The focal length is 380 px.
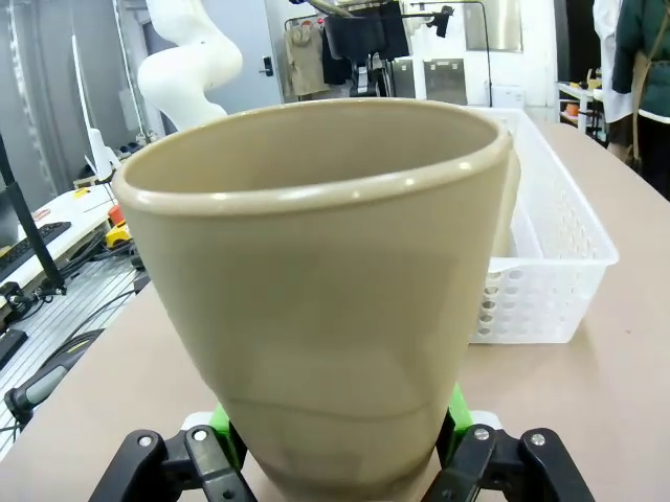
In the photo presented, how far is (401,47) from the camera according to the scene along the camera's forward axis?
0.337m

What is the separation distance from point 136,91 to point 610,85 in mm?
3550

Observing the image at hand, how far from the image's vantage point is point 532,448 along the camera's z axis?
85 millimetres

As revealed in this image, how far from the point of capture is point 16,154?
1.771m

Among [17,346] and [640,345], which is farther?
[17,346]

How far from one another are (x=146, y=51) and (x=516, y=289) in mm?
4743

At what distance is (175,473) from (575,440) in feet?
0.604

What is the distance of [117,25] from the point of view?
7.795ft

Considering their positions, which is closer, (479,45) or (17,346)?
(17,346)

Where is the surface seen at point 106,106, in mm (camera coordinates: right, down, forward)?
(-1881, -1312, 2514)

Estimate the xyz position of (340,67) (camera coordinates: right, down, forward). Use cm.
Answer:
(3.7, -190.1, 329.4)

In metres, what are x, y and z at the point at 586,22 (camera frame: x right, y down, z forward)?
(2.520, -2.467, 2.654)

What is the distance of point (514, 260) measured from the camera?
170 millimetres

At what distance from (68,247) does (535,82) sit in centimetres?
401.3

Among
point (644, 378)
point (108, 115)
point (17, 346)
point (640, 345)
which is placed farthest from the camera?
point (108, 115)

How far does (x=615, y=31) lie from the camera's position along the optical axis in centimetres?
115.6

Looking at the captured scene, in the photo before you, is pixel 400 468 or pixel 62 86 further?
pixel 62 86

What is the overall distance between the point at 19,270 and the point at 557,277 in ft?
3.213

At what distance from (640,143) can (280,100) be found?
3158mm

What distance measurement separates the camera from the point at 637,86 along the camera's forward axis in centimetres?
114.3

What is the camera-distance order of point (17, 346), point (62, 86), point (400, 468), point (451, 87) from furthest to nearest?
point (451, 87)
point (62, 86)
point (17, 346)
point (400, 468)

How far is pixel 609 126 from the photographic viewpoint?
5.269 ft

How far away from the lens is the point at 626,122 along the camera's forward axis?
1.445m
